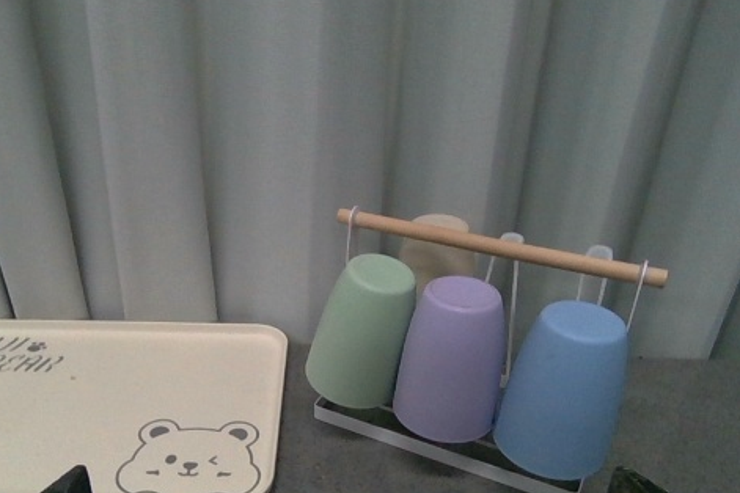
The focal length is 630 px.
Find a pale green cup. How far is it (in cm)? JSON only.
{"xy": [352, 365], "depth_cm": 48.5}
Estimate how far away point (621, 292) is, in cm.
46.6
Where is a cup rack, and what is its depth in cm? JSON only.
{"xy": [478, 459], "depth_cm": 50.0}
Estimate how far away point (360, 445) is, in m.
0.541
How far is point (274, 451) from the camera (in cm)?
52.5
